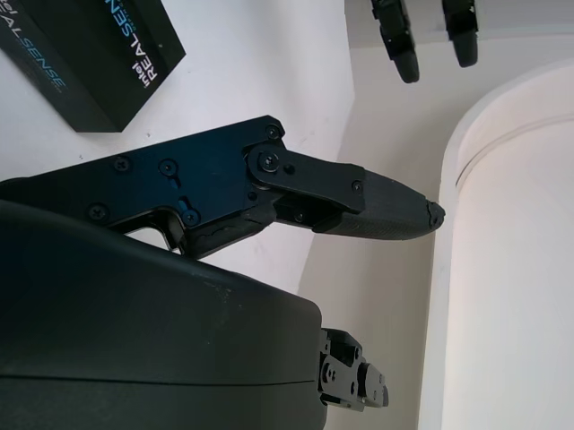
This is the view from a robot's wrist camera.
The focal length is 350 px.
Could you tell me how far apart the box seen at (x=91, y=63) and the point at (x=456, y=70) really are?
45.2 inches
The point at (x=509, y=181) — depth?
34.1 inches
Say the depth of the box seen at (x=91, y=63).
7.8 inches
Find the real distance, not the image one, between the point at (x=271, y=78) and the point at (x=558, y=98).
32.2 inches
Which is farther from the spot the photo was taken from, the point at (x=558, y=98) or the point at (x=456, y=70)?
the point at (x=456, y=70)
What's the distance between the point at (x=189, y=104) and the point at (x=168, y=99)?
1.1 inches
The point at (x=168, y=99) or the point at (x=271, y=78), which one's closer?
the point at (x=168, y=99)
